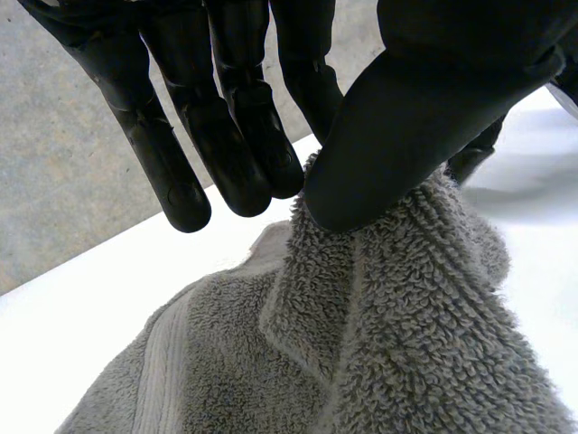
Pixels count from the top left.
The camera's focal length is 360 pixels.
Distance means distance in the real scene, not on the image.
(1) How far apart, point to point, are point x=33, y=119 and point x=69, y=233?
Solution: 203mm
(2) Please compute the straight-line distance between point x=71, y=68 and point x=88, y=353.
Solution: 470mm
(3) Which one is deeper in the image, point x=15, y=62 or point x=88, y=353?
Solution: point x=15, y=62
